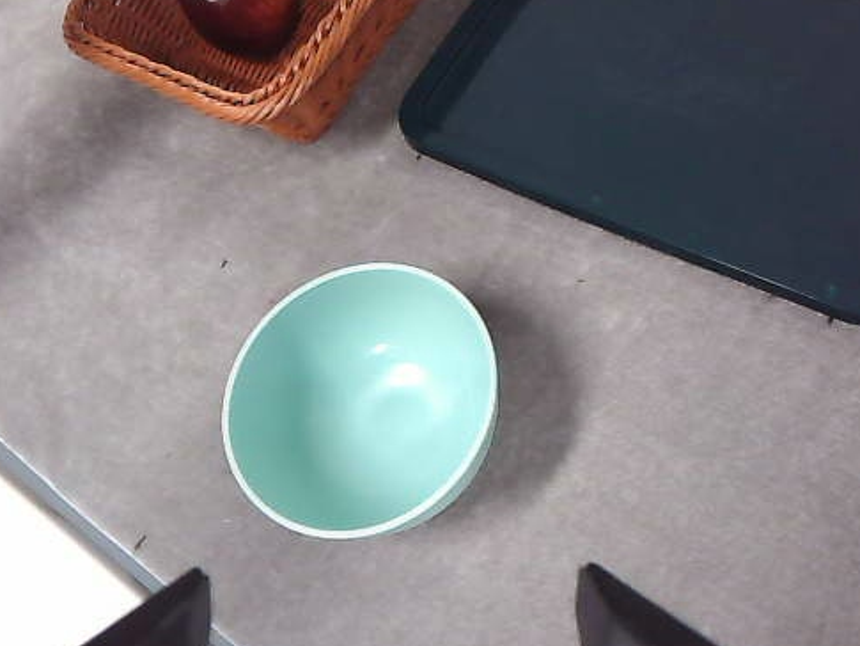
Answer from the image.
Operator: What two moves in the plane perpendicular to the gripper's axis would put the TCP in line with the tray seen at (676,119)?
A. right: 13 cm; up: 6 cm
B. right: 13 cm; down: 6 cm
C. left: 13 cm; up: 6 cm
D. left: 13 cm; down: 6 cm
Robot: A
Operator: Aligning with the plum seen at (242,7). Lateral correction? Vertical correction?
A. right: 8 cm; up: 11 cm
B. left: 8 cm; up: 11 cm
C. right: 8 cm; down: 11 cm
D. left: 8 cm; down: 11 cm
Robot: B
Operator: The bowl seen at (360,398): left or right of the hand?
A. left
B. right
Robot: A
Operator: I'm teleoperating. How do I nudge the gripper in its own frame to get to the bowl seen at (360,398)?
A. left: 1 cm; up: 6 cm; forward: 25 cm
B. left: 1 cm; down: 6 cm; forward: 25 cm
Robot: B
